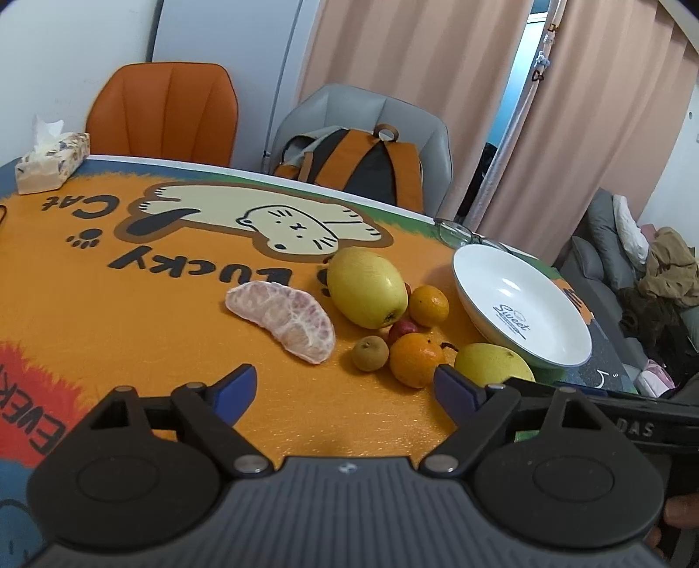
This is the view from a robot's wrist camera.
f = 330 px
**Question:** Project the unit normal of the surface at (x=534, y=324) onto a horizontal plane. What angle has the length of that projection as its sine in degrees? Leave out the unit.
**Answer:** 2

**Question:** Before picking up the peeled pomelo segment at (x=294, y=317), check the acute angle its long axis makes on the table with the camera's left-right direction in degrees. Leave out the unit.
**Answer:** 28

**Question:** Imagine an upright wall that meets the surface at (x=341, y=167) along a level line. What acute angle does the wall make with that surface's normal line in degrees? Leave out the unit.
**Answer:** 35

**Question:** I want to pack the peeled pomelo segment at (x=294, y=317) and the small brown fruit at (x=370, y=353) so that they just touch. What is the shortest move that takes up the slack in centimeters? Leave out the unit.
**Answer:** 1.4

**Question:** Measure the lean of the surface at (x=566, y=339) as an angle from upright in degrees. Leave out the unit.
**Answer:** 45

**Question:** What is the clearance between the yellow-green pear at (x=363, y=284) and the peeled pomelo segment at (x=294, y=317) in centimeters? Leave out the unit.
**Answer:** 1.6

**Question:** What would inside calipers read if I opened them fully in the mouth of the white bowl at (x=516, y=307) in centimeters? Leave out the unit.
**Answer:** 19.2

